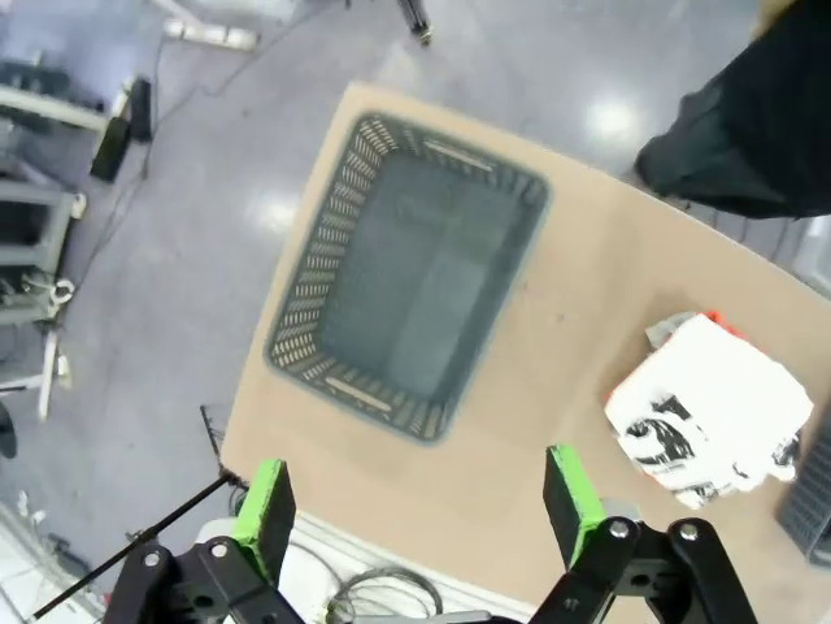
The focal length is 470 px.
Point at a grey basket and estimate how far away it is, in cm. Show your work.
Position in the image: (422, 233)
Edge pixels: (310, 232), (496, 315)
Apparent size = sqrt((496 - 310)**2 + (315 - 232)**2) = 204 px
Physical size ~ 24.3 cm
Distance = focal length * physical size / apparent size = 470 * 24.3 / 204 = 56.0 cm
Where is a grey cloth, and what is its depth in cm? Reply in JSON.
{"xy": [694, 163], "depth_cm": 76.6}
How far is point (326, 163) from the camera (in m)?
0.605
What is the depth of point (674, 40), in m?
1.247
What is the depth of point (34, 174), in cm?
163.6
